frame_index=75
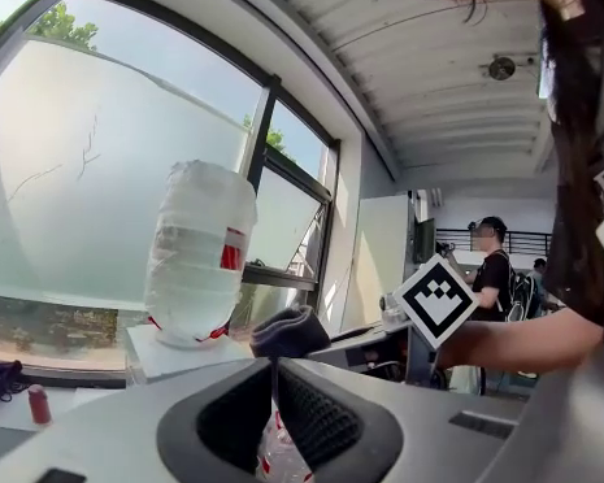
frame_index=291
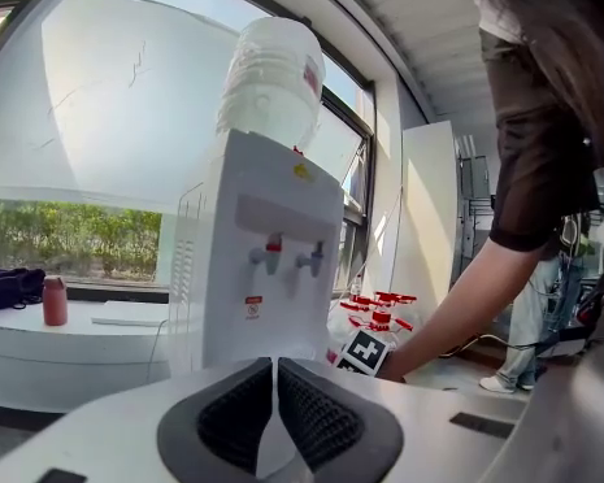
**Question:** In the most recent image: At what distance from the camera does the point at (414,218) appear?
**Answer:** 1406 mm.

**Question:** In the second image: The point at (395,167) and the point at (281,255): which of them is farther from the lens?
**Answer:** The point at (395,167).

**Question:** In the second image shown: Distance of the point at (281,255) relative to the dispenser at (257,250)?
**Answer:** 52 mm.

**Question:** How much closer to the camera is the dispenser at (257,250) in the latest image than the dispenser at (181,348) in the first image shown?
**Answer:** 76 mm.

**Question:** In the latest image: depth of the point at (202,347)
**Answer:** 245 mm.

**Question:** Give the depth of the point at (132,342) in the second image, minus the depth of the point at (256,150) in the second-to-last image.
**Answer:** -821 mm.

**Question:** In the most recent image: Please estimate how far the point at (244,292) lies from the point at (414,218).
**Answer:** 1472 mm.

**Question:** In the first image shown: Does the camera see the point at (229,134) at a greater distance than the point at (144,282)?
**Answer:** Yes.

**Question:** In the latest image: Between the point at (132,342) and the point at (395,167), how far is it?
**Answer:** 1937 mm.

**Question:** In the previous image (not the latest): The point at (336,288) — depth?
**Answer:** 1655 mm.

